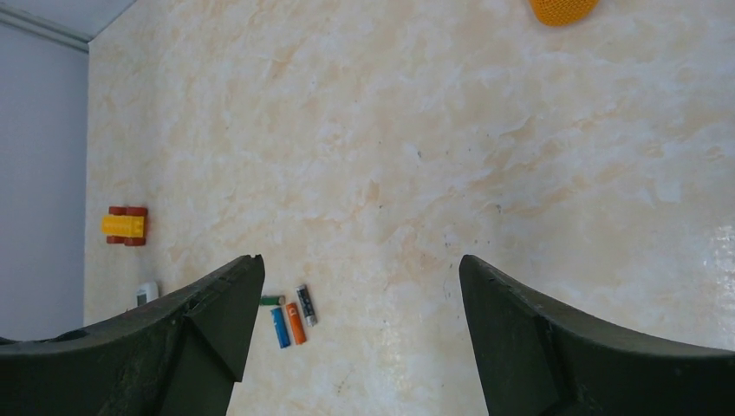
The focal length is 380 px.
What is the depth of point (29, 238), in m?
0.702
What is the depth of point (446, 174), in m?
0.316
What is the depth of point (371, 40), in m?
0.369
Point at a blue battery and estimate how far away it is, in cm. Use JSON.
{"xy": [279, 322], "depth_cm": 40.7}
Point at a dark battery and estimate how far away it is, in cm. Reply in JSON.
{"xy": [302, 292], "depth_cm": 39.1}
